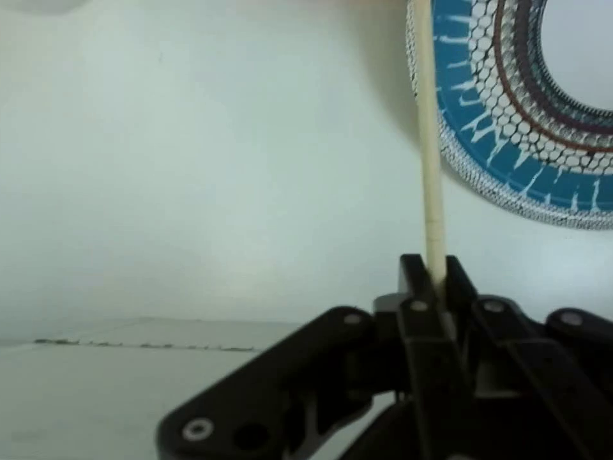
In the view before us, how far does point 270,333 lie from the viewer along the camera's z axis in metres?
0.488

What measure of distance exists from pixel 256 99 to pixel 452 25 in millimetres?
224

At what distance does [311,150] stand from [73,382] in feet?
1.135

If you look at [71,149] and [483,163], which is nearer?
[483,163]

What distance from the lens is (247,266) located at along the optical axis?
562mm

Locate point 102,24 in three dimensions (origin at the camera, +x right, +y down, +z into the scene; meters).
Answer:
(-0.231, -0.235, 0.556)

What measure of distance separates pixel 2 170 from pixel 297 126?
0.356 m

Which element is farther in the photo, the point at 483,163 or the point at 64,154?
the point at 64,154

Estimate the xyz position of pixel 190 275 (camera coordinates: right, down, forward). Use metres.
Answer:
(-0.137, 0.054, 0.571)

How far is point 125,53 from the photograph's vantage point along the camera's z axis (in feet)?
1.820

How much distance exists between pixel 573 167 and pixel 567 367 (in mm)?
463

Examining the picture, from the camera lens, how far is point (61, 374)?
0.294 metres

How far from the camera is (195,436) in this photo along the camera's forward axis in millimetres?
83

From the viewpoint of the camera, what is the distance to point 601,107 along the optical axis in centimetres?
45.3

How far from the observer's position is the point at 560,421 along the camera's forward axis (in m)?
0.077

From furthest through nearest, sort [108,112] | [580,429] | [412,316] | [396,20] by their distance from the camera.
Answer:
[108,112], [396,20], [412,316], [580,429]

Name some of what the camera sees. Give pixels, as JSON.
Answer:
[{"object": "thin pale stick", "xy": [430, 166]}]

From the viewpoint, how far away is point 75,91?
56.6 centimetres
